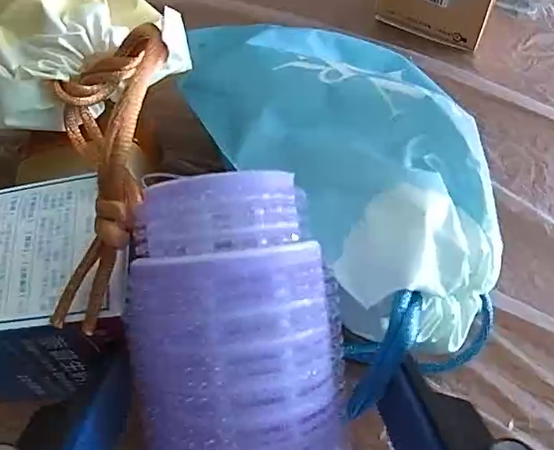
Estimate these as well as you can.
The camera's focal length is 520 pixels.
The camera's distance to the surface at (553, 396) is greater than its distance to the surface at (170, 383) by 4 centimeters.
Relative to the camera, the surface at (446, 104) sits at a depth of 13 centimeters.
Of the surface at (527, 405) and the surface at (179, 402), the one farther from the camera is the surface at (527, 405).
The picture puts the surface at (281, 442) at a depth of 9 centimeters.
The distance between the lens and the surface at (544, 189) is 18 centimeters.
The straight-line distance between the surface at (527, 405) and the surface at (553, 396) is 1 centimeter.
